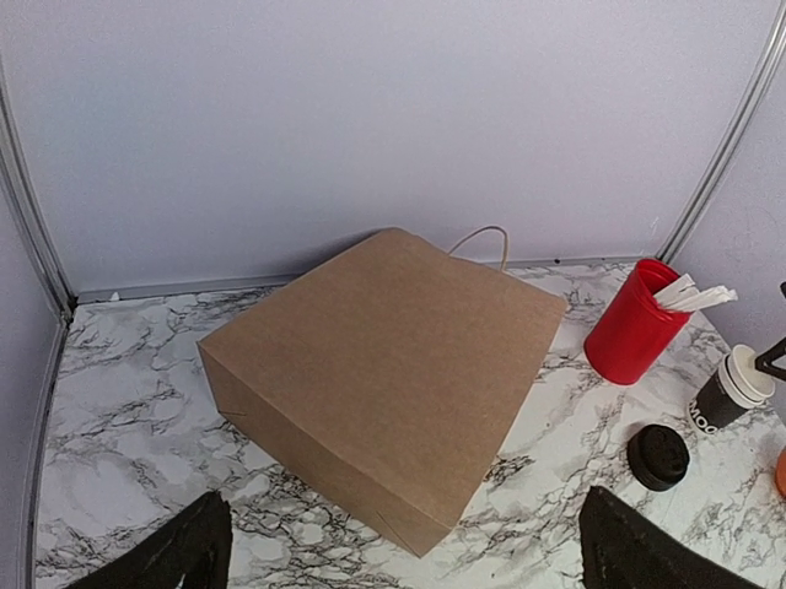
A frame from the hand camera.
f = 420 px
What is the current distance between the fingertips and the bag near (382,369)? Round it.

~26 centimeters

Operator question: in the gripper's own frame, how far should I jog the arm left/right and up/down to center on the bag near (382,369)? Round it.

left by 2 centimeters / down by 11 centimeters

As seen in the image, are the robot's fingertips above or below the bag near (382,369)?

below

